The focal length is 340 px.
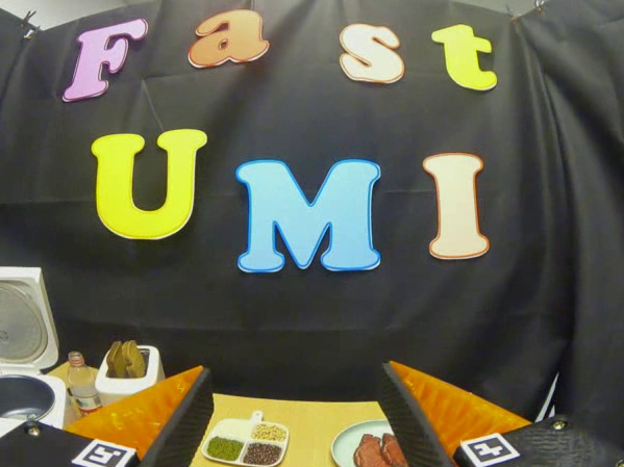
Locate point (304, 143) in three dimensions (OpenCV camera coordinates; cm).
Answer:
(-1.6, -25.6, 81.4)

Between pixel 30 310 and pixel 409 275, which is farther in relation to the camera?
pixel 409 275

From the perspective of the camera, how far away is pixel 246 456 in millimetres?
489

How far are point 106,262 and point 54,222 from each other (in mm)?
232

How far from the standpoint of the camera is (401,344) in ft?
2.711

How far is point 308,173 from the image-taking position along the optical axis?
81.5 cm

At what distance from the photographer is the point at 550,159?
812 mm

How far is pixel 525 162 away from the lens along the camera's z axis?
2.751ft

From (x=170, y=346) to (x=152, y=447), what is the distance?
0.858 metres

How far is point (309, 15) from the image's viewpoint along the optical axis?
81.5 centimetres

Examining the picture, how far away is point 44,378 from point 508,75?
1.519 metres

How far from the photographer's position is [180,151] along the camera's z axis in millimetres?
785

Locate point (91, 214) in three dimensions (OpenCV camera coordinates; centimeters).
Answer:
(-60.6, -5.8, 78.4)

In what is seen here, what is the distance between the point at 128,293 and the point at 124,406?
829 millimetres

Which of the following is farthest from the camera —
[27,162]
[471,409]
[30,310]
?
[27,162]

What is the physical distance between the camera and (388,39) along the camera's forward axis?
2.736 feet

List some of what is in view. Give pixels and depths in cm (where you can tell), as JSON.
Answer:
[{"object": "holder", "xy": [125, 386], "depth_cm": 47.6}, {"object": "cooker", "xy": [0, 396]}, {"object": "small bottle", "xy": [79, 379], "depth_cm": 46.3}]

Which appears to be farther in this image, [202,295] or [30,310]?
[202,295]
